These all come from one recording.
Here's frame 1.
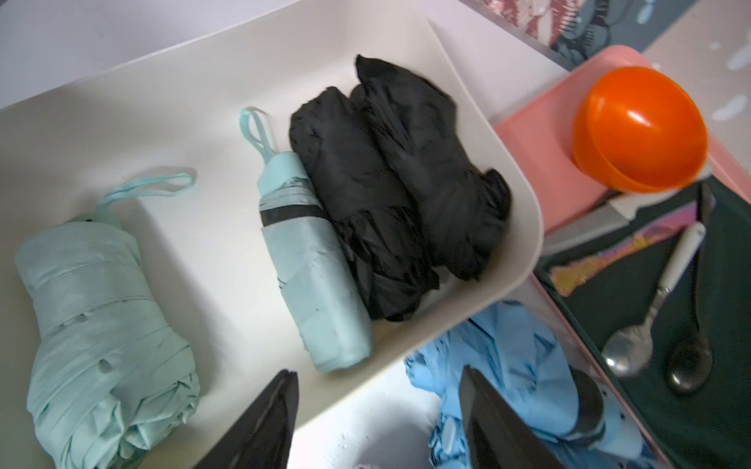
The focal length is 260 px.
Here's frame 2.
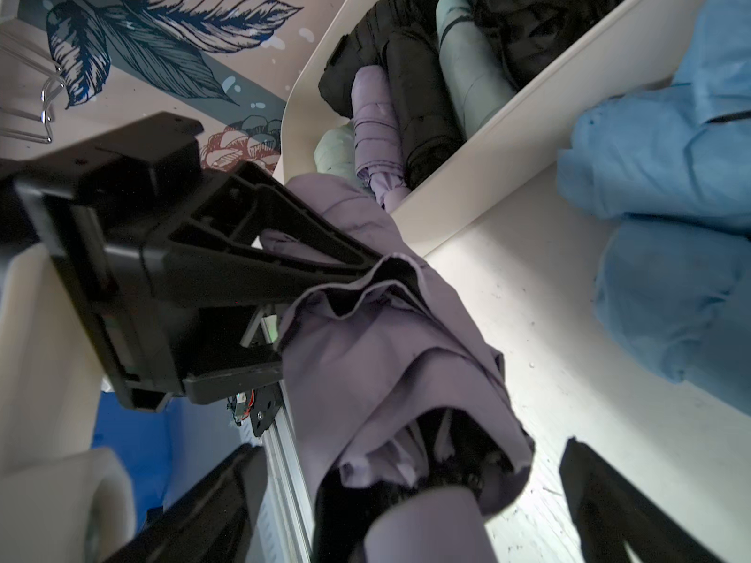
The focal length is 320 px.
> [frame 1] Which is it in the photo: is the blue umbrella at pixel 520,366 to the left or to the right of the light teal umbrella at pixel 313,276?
right
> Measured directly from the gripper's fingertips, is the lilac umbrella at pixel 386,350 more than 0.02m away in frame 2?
Yes
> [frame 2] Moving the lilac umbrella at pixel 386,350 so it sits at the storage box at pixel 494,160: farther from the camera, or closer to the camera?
farther
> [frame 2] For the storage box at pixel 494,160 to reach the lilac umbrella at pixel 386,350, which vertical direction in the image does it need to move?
down
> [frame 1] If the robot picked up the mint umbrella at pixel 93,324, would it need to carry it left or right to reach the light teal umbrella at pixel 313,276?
right
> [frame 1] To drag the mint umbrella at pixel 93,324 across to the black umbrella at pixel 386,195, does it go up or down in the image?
up
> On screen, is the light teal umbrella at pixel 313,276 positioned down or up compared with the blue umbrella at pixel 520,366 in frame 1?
up
